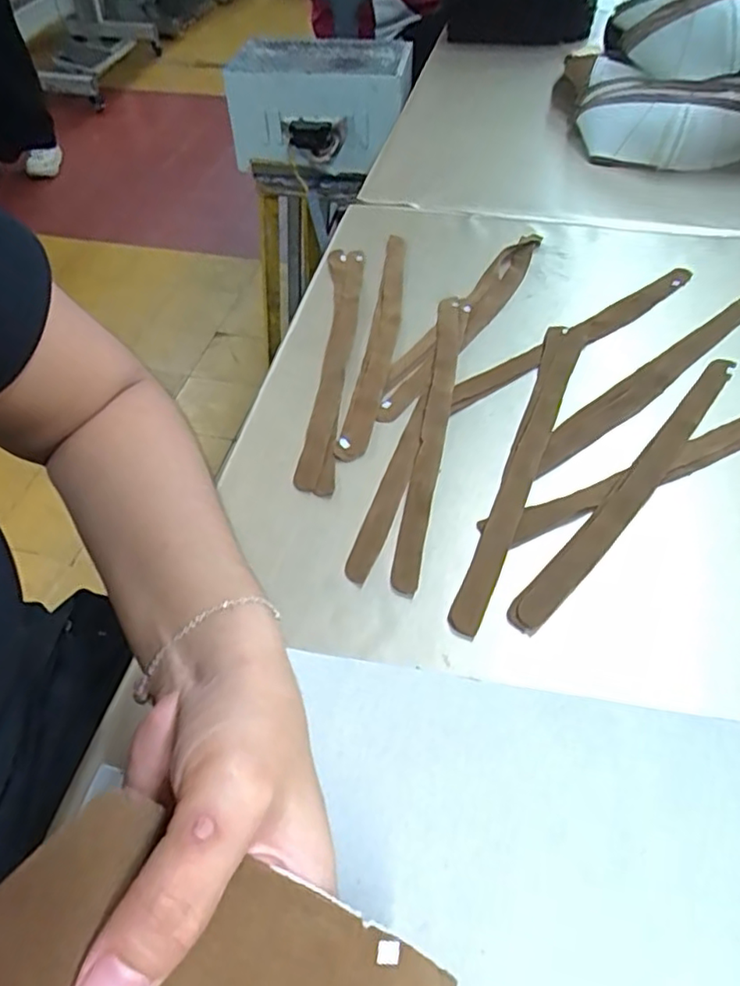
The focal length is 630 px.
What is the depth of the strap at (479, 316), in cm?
56.9
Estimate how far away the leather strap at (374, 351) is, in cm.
55.2
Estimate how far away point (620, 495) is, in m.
0.440
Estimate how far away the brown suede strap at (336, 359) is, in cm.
54.1
